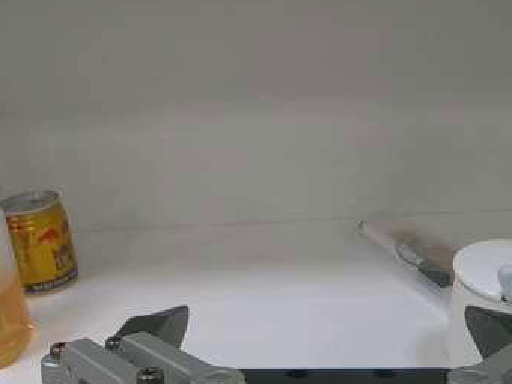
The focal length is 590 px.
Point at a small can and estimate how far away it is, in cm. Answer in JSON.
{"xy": [39, 229], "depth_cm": 56.7}
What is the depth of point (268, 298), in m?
0.566
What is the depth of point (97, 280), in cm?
61.4
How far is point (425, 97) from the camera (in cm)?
66.9
